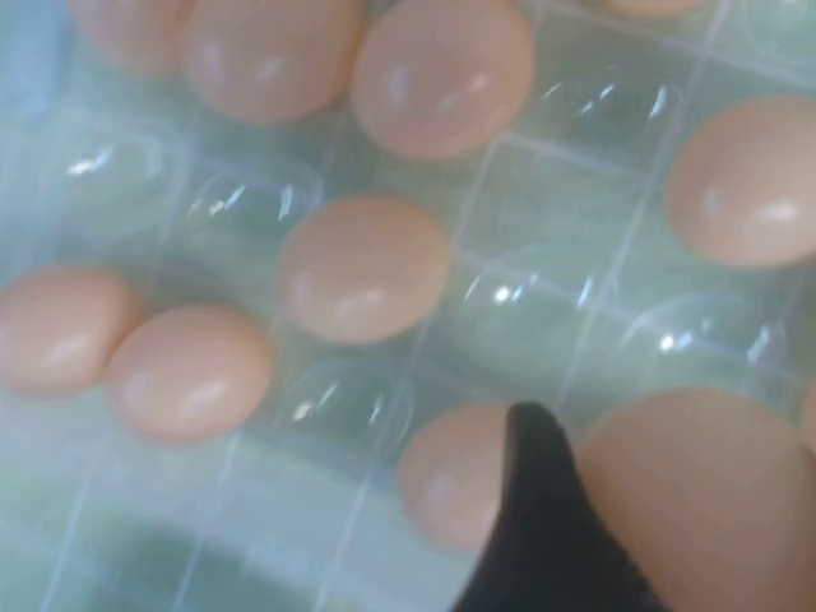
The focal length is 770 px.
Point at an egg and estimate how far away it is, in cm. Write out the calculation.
Position in the image: (191, 375)
Edges: (107, 374), (272, 374)
Span in pixels = 272 − 107 = 165 px
Actual span ≈ 4.9 cm
Distance = focal length × actual span / span in pixels = 770 × 4.9 / 165 = 22.9 cm
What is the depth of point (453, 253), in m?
0.231
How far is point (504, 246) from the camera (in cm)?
22.8
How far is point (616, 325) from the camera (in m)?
0.221
